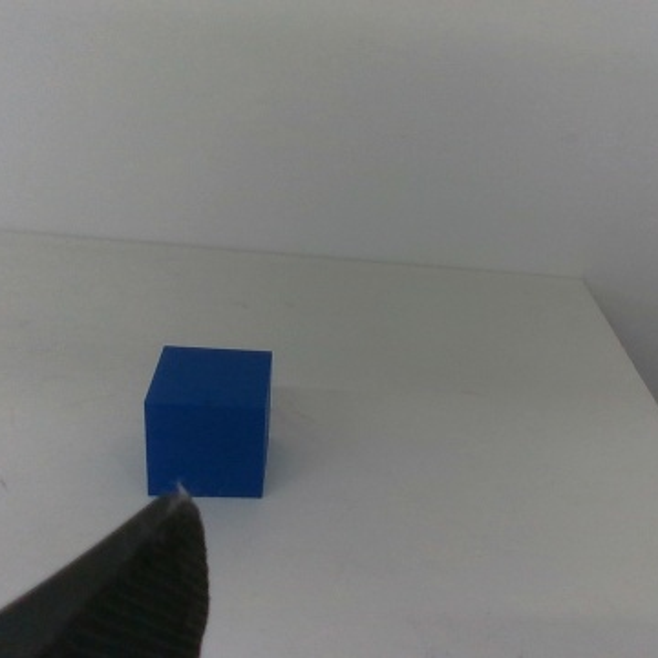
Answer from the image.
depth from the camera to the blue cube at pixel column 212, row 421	36.3 cm
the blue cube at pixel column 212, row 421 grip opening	5.3 cm
